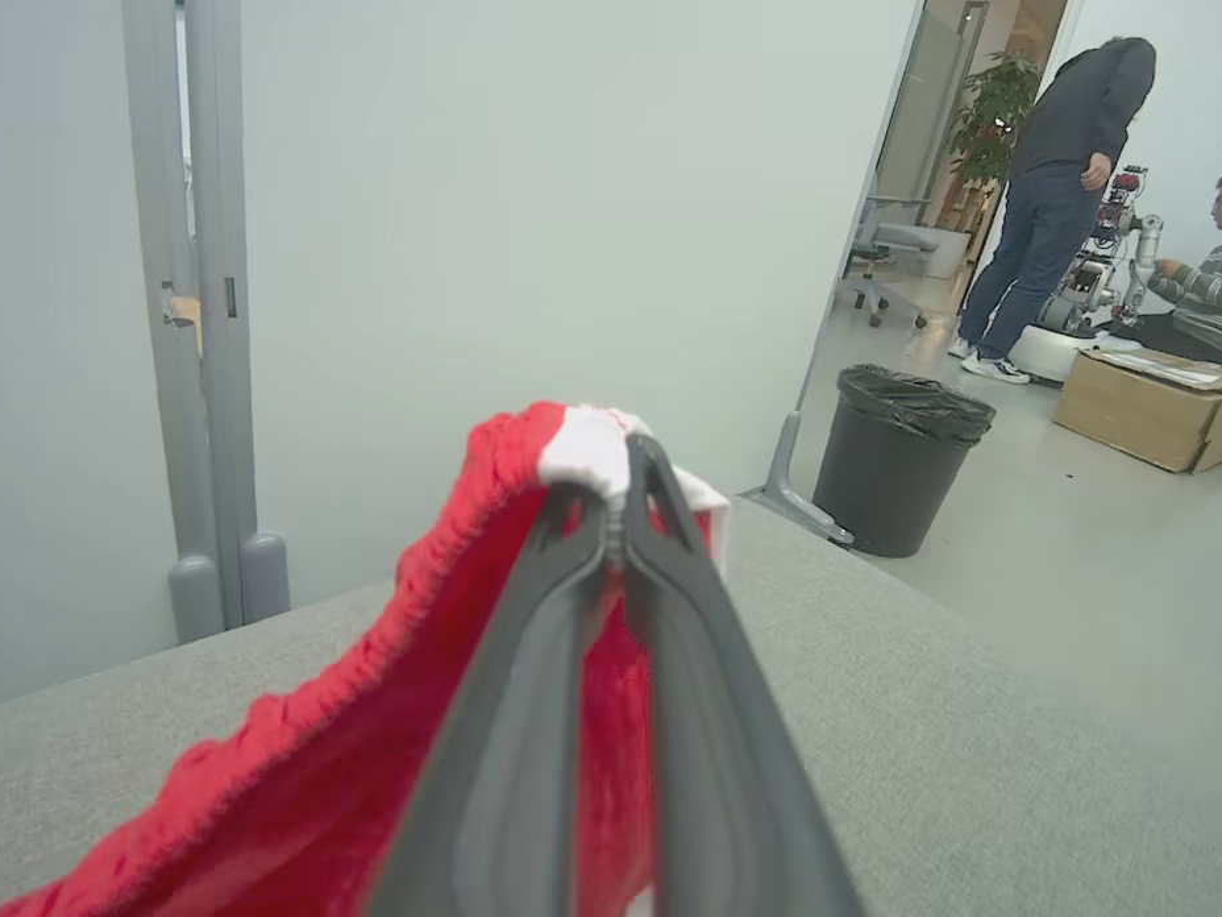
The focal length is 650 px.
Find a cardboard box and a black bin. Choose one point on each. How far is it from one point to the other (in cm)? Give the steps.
Cardboard box: at (1154, 409), depth ≈ 233.5 cm
Black bin: at (897, 457), depth ≈ 118.1 cm
Difference across the image ≈ 151.4 cm
Depth difference = 233.5 - 118.1 = 115.4 cm
Distance = sqrt(difference across the image^2 + depth difference^2) = sqrt(151.4^2 + 115.4^2) = 190.4 cm
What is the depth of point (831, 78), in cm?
94.4
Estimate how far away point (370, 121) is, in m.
0.569
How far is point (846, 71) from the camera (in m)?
0.956
